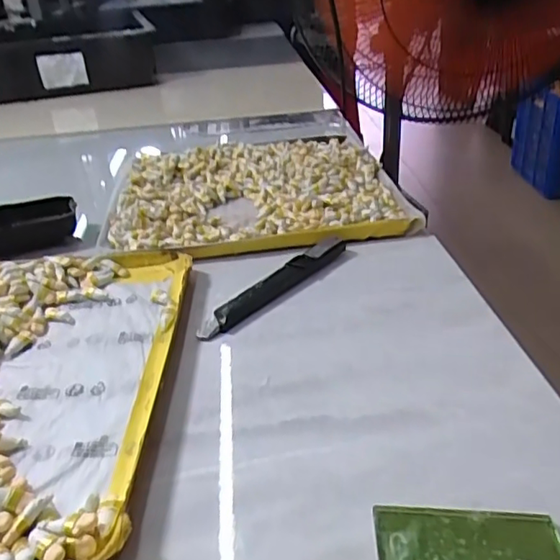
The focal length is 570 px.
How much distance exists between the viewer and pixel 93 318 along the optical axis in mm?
347

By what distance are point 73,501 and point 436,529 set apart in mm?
142

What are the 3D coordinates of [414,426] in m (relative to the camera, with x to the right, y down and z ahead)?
(0.061, 0.067, 0.260)

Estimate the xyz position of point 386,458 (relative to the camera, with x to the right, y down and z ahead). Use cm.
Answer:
(4.6, 7.6, 24.4)

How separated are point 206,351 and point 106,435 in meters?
0.077

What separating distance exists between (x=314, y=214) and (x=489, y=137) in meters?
2.364

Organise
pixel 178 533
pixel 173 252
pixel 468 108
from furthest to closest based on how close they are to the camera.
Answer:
1. pixel 468 108
2. pixel 173 252
3. pixel 178 533

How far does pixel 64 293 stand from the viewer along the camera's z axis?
0.367 meters

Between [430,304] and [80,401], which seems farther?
[430,304]

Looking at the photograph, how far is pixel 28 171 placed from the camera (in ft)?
2.299

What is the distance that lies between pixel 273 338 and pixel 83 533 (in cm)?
14.5

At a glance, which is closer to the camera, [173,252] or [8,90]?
[173,252]

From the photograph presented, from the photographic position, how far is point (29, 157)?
0.698 m

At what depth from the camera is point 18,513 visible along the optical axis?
0.719 feet

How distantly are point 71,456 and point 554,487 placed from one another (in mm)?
201

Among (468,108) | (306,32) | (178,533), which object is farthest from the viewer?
(468,108)

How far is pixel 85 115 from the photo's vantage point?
0.932m

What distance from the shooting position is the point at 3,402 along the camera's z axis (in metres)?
0.281

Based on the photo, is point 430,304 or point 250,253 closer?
point 430,304

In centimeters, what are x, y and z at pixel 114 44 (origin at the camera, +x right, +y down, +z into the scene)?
(-24.7, -35.2, 85.5)

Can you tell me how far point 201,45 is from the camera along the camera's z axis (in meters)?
1.211

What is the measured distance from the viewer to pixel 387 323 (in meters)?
0.334

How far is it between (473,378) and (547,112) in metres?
2.238
